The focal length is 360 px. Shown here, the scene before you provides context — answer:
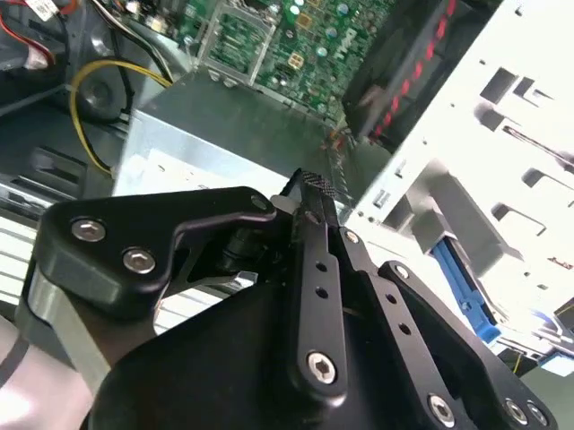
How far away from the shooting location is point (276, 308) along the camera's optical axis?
0.084 metres

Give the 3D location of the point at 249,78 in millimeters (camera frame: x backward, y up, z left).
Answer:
(-306, 117, 31)

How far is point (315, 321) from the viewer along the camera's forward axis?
2.87 inches

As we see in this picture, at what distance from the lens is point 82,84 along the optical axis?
1.108 ft

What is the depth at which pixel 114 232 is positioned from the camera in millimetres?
75

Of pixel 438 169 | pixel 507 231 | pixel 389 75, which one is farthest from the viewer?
pixel 507 231

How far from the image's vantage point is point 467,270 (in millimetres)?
332

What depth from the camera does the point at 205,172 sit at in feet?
0.712

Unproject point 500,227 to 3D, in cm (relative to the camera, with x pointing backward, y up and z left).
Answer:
(-40.6, -1.7, -24.8)

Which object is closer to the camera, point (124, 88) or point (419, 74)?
point (419, 74)

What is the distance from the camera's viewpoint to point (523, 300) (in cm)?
32.8

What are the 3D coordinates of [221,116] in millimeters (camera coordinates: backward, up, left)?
(-246, 68, 44)

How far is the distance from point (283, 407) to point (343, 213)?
171 millimetres

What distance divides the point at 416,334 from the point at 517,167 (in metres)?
0.360

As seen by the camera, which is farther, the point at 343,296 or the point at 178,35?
the point at 178,35

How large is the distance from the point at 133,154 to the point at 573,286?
0.546 m

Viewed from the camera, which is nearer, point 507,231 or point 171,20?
point 171,20

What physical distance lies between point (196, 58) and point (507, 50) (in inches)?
8.91

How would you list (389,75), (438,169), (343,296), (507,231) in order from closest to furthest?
(343,296)
(389,75)
(438,169)
(507,231)

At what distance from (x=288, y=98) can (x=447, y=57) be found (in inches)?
6.95

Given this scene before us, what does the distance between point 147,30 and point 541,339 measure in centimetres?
42.3

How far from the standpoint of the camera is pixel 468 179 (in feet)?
1.235

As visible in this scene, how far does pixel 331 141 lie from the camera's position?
303 millimetres
